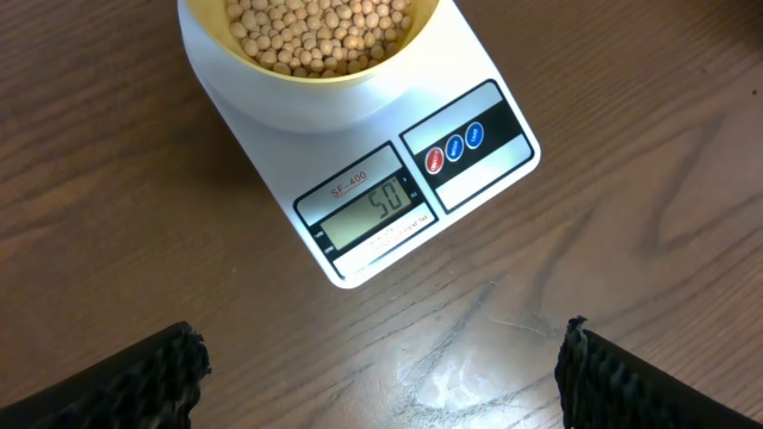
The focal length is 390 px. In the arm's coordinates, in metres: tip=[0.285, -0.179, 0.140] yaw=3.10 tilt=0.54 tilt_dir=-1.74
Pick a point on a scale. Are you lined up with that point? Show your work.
Scale: at (377, 182)
Going straight down, the gripper lands at: (364, 287)
Error right in the image ~ 0.005 m
Error up in the image ~ 0.062 m
Image right, in the arm's axes = (cos(yaw), sin(yaw)) = (cos(3.10), sin(3.10)) = (-0.999, 0.042)
Image up, in the arm's axes = (-sin(yaw), cos(yaw)) = (-0.042, -0.999)
Move = error right * image right + error up * image up = 0.005 * (-0.999, 0.042) + 0.062 * (-0.042, -0.999) = (-0.008, -0.062) m
Target = tip + move = (0.285, -0.179) + (-0.008, -0.062) = (0.277, -0.241) m
Distance to move = sqrt((-0.008)**2 + (-0.062)**2) = 0.063 m
Lined up (within 0.02 m)? 0.063 >= 0.02, so no
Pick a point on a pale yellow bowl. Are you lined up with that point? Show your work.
Pale yellow bowl: at (216, 17)
Going straight down, the gripper lands at: (364, 287)
Error right in the image ~ -0.071 m
Error up in the image ~ 0.128 m
Image right, in the arm's axes = (cos(yaw), sin(yaw)) = (cos(3.10), sin(3.10)) = (-0.999, 0.042)
Image up, in the arm's axes = (-sin(yaw), cos(yaw)) = (-0.042, -0.999)
Move = error right * image right + error up * image up = -0.071 * (-0.999, 0.042) + 0.128 * (-0.042, -0.999) = (0.066, -0.131) m
Target = tip + move = (0.285, -0.179) + (0.066, -0.131) = (0.351, -0.310) m
Distance to move = sqrt(0.066**2 + (-0.131)**2) = 0.147 m
Lined up (within 0.02 m)? 0.147 >= 0.02, so no
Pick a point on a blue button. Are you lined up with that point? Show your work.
Blue button: at (475, 131)
Going straight down, the gripper lands at: (364, 287)
Error right in the image ~ 0.063 m
Error up in the image ~ 0.094 m
Image right, in the arm's axes = (cos(yaw), sin(yaw)) = (cos(3.10), sin(3.10)) = (-0.999, 0.042)
Image up, in the arm's axes = (-sin(yaw), cos(yaw)) = (-0.042, -0.999)
Move = error right * image right + error up * image up = 0.063 * (-0.999, 0.042) + 0.094 * (-0.042, -0.999) = (-0.067, -0.091) m
Target = tip + move = (0.285, -0.179) + (-0.067, -0.091) = (0.218, -0.270) m
Distance to move = sqrt((-0.067)**2 + (-0.091)**2) = 0.113 m
Lined up (within 0.02 m)? 0.113 >= 0.02, so no
